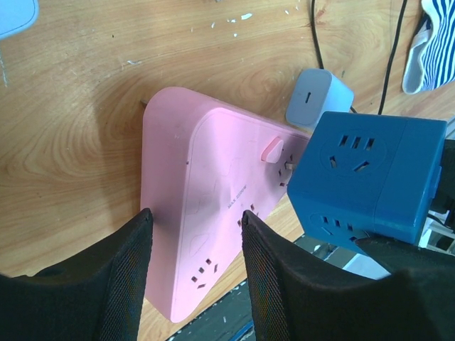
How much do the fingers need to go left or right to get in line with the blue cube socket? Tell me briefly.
7.8 cm to the right, approximately.
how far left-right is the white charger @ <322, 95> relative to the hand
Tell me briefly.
About 8.5 cm to the right.
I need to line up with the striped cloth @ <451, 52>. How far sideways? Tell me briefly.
Best guess: 31.0 cm to the right.
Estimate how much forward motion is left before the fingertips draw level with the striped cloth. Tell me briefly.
28.2 cm along the approach axis.
